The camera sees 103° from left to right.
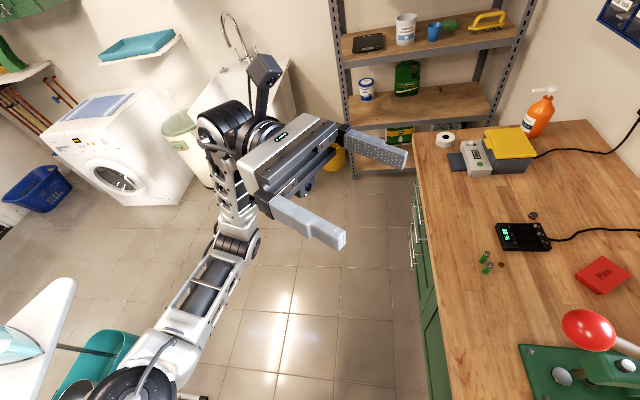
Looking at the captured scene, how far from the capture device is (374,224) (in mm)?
1817

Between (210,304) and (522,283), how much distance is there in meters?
0.72

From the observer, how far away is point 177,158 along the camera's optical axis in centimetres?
233.9

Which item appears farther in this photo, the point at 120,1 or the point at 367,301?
the point at 120,1

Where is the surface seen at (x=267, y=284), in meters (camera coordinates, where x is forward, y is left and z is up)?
(1.689, 0.348, -0.560)

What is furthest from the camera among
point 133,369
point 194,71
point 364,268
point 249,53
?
point 194,71

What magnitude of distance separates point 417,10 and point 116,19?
77.74 inches

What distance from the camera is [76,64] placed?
203.0cm

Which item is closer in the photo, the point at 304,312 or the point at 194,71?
the point at 304,312

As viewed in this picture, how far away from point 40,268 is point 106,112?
1514 mm

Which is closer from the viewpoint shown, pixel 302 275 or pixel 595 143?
pixel 595 143

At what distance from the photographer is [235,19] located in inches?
64.93

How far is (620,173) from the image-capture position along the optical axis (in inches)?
30.18

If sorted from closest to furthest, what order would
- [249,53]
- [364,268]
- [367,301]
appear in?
1. [367,301]
2. [364,268]
3. [249,53]

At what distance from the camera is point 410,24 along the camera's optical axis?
1285 mm

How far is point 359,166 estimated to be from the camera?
206.4 cm

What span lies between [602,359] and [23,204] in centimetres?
394.9

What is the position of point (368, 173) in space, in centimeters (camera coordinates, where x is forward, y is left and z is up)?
(204.9, -39.0, 21.3)

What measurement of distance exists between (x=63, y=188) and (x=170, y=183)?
5.035 feet

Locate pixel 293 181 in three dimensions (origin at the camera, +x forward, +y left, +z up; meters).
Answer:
(0.269, 0.028, 0.020)

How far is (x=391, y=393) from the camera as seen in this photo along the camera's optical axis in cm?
121.9

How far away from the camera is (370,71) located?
1808mm

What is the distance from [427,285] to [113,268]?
2307 millimetres
